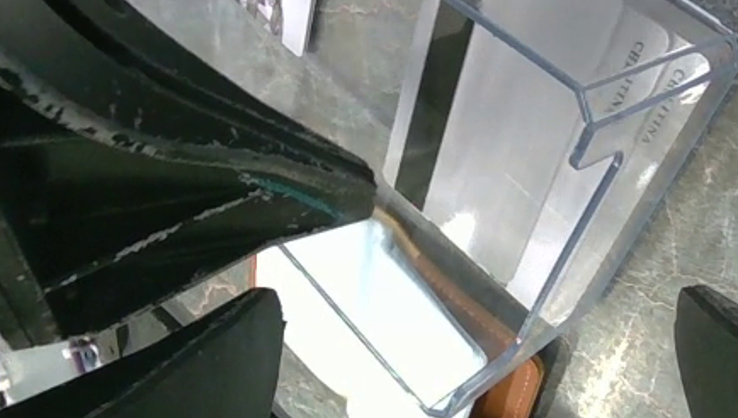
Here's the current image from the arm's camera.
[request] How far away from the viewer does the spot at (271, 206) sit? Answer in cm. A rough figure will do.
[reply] 18cm
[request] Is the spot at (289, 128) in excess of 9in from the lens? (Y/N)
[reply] N
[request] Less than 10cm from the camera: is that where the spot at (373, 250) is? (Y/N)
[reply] N
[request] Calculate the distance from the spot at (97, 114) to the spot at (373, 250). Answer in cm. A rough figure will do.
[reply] 15cm
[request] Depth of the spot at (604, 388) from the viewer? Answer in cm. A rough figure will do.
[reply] 21cm
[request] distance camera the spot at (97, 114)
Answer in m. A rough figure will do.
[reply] 0.12m
